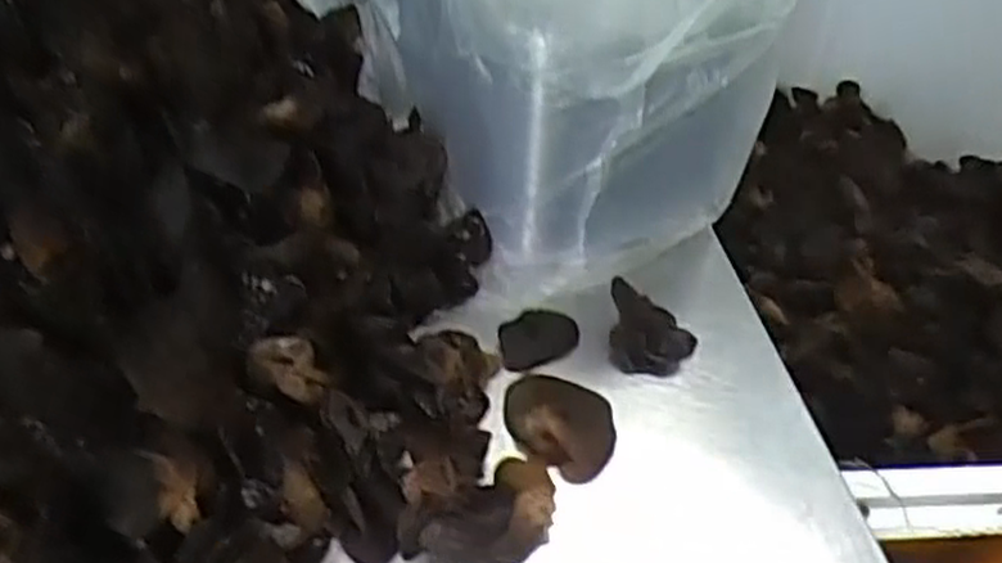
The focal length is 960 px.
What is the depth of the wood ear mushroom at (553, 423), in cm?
38.7
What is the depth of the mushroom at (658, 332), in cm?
42.6
